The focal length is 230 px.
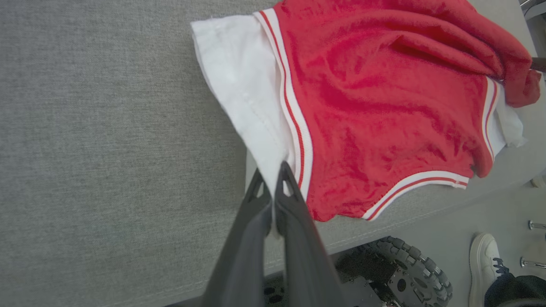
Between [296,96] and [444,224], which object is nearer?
[296,96]

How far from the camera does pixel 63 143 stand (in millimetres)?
125

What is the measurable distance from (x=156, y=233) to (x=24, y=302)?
8.4cm

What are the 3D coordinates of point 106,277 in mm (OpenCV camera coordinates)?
(-106, 79, 138)

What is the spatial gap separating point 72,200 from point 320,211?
0.17 metres

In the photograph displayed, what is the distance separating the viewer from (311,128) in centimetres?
17.2

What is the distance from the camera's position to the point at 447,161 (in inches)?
10.11

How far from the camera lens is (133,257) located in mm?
143

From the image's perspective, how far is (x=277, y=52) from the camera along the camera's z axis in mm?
161

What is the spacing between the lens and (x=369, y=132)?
19.8 centimetres

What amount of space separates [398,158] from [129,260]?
0.771ft

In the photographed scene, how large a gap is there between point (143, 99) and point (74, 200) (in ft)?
0.24

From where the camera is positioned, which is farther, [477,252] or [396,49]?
[477,252]

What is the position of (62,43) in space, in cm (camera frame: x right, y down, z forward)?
(-12.5, -6.5, 12.5)

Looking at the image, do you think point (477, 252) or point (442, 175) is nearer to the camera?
point (442, 175)

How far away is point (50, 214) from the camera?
124mm

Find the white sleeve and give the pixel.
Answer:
(242, 84)

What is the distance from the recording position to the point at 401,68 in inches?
8.93
